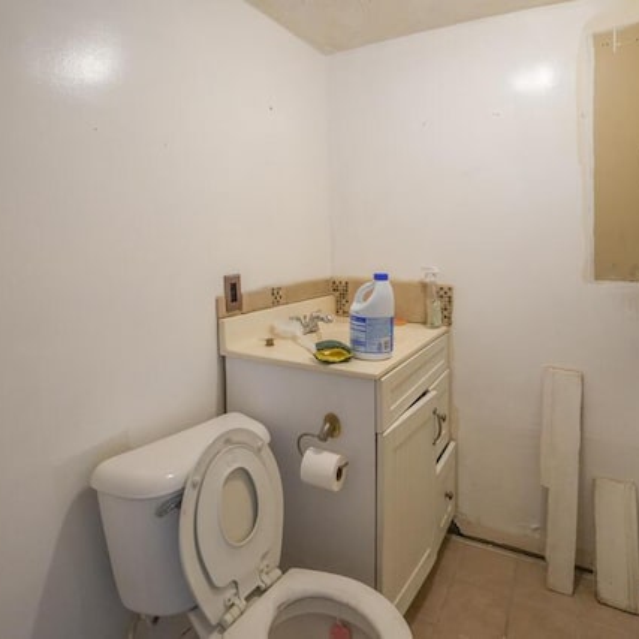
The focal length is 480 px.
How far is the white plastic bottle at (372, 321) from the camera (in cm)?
141.0
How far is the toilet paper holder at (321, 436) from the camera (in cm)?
139.3
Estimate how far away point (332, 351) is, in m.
1.42
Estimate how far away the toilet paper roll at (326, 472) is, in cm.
129.8
